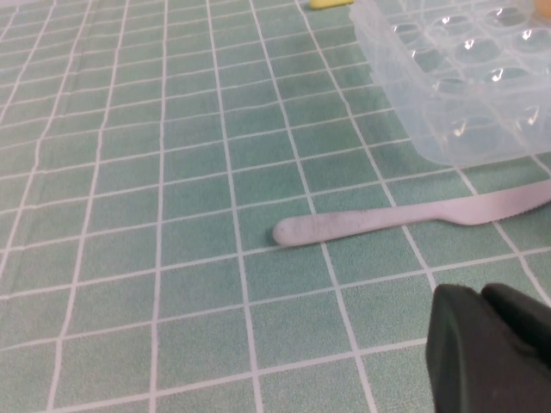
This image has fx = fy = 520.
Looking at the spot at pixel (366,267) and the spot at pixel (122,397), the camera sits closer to the spot at pixel (122,397).
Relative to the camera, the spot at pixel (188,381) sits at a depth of 25.3 cm.
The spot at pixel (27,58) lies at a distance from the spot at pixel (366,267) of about 46.8 cm.
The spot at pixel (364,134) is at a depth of 38.6 cm.
